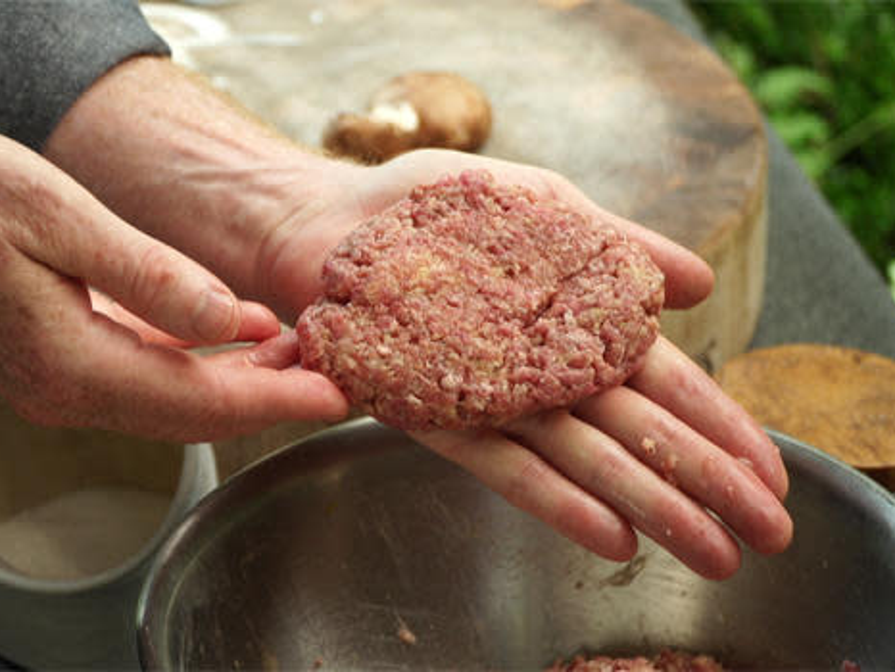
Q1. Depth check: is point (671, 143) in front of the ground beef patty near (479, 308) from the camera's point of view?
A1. No.

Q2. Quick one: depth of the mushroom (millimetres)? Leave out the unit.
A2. 715

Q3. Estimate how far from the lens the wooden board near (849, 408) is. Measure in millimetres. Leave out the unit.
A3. 634

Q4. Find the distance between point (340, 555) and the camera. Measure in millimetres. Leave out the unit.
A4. 568

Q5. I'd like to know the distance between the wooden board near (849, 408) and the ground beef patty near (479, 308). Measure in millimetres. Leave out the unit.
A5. 165

